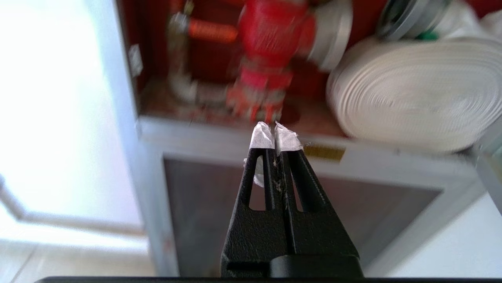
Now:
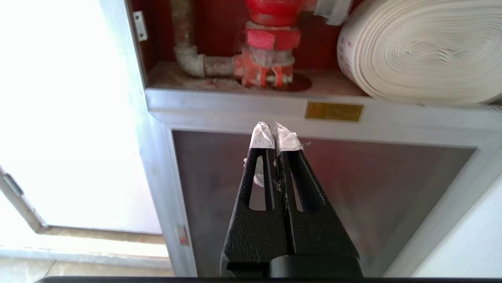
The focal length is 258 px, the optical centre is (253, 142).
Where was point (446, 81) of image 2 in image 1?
[423, 131]
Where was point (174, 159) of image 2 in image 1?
[162, 179]
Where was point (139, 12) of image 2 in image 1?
[136, 45]
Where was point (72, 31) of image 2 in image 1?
[63, 37]
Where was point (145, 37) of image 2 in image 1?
[140, 68]
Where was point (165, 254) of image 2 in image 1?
[148, 250]
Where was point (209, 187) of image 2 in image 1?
[195, 204]
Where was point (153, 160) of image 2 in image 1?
[142, 179]
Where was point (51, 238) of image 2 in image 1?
[33, 226]
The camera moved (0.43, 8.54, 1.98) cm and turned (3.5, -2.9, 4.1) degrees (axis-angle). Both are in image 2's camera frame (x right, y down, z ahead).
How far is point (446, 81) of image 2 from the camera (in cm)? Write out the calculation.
Same point in image 1: (423, 131)
Lens distortion: small
Without the rotation = (423, 131) rotated by (-3.5, 2.9, -4.1) degrees = (441, 134)
Disparity in y = 134 - 81 = 53 px
Pixels from centre = 134 - 142 = -8 px
Depth = (focal length · move down - pixels from centre · move ahead) / disparity = (258 · 8.54 - (-8) · 1.98) / 53 = (2203.32 - (-15.84)) / 53 = 2219.16 / 53 = 41.9 cm
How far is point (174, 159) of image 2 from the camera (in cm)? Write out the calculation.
Same point in image 1: (162, 179)
Lens distortion: small
Without the rotation = (162, 179) rotated by (-3.5, 2.9, -4.1) degrees = (179, 200)
Disparity in y = 200 - 159 = 41 px
Pixels from centre = 200 - 142 = 58 px
Depth = (focal length · move down - pixels from centre · move ahead) / disparity = (258 · 8.54 - 58 · 1.98) / 41 = (2203.32 - 114.84) / 41 = 2088.48 / 41 = 50.9 cm
